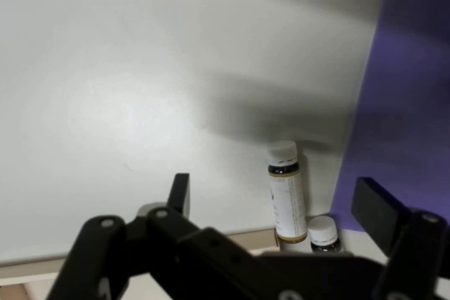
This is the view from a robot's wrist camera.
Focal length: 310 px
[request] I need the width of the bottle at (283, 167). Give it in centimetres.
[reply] 2.4
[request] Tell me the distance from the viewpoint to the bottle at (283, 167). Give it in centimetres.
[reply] 22.9
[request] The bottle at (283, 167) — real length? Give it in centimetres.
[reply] 8.1
